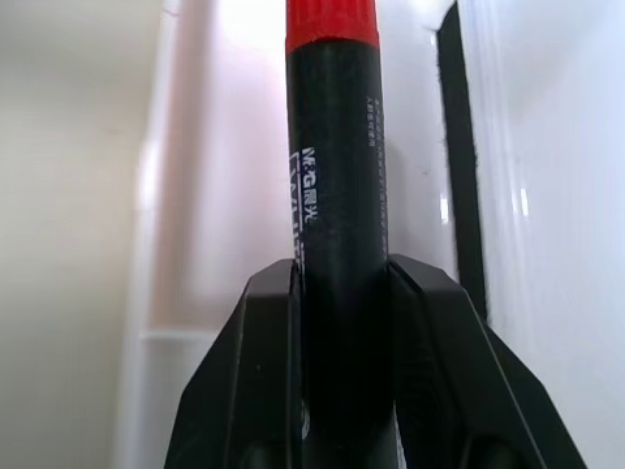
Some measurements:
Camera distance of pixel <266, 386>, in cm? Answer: 6 cm
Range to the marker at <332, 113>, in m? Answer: 0.09 m
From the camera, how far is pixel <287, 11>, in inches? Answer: 4 in
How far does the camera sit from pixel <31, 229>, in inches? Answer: 5 in
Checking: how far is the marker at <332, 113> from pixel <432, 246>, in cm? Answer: 6 cm
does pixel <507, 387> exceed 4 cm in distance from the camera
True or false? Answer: True
